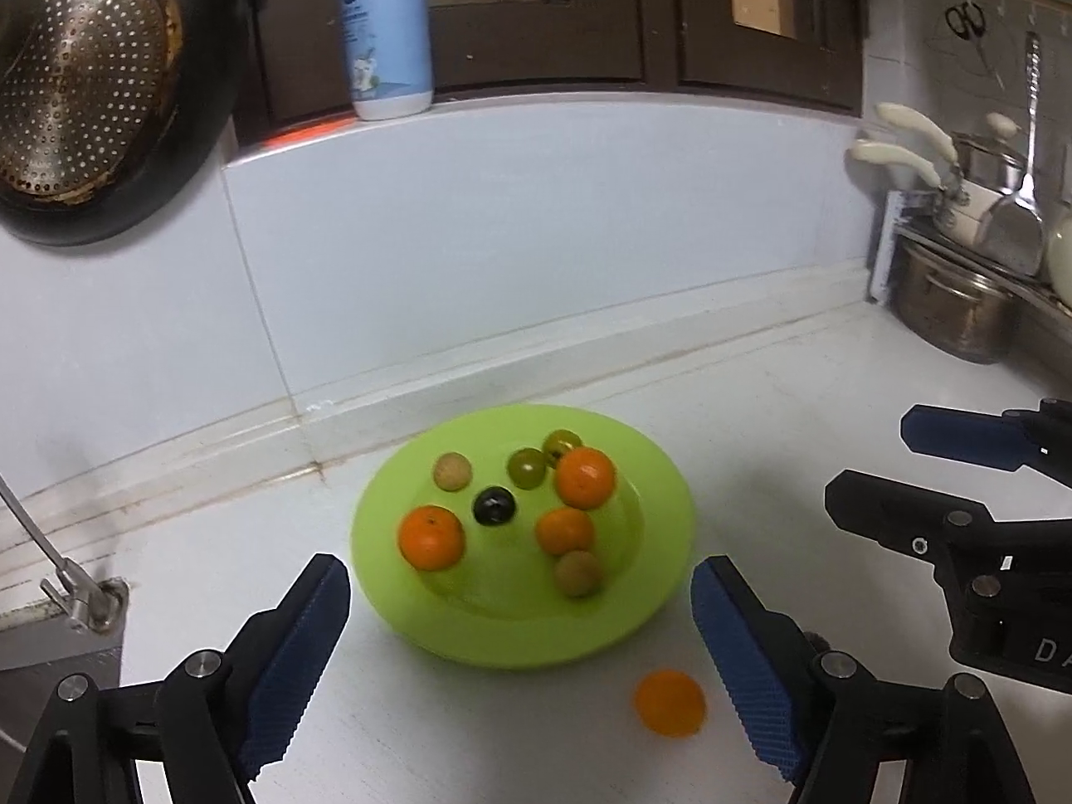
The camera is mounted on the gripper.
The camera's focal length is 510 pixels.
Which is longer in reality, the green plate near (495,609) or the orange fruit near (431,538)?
the green plate

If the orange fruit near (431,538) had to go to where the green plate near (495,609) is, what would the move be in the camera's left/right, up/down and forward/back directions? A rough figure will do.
4cm to the right, 4cm down and 1cm back

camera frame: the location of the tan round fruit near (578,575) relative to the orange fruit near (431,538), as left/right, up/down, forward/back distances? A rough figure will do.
8cm to the right, 2cm down and 2cm back

